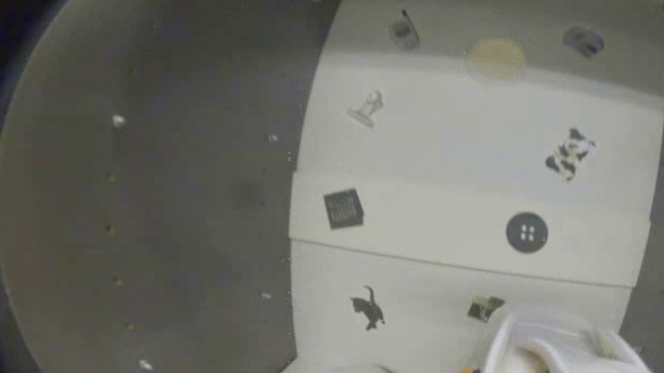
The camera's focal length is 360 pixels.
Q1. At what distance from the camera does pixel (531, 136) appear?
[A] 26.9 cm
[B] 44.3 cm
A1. A

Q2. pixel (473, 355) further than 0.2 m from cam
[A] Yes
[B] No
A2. A

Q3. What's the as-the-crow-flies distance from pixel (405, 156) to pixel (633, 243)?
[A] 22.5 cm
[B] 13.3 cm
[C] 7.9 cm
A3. A

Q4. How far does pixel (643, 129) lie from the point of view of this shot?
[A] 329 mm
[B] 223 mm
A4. B

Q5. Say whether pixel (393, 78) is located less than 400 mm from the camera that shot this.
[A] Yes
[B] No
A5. A

